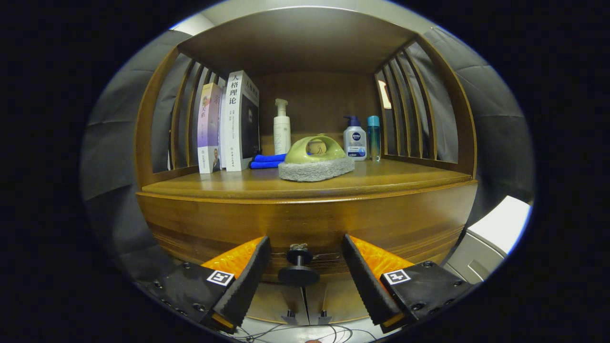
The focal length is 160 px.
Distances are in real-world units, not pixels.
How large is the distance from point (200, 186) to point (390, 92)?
0.509 m

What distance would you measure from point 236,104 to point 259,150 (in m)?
0.191

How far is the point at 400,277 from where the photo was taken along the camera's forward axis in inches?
2.23

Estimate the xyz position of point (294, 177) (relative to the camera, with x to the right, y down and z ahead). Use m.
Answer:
(-0.018, 0.000, 0.183)

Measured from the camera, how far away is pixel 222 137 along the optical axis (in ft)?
0.980

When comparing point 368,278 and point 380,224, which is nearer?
point 368,278

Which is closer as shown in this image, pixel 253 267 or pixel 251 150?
pixel 253 267

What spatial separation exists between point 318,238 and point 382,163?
0.275 meters

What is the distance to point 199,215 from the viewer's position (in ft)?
0.458

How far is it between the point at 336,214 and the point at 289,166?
85 millimetres

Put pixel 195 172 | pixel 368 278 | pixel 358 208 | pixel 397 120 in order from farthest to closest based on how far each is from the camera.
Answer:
pixel 397 120 > pixel 195 172 > pixel 358 208 > pixel 368 278

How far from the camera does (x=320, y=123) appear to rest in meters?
0.462

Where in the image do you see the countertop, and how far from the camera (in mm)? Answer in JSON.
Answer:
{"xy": [391, 178], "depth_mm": 172}

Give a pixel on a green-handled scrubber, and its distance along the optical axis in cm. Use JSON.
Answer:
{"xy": [315, 160], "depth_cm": 18.5}

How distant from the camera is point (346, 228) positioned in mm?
141

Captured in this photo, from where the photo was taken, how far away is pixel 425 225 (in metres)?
0.144

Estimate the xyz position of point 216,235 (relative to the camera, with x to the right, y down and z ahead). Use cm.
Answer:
(-10.6, 7.4, 14.3)

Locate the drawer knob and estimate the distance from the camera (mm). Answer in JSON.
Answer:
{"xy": [299, 269], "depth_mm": 106}

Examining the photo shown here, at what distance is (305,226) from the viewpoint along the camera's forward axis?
0.461 feet

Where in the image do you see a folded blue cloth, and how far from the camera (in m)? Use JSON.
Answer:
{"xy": [265, 159], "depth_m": 0.321}

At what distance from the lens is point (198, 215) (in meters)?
0.140
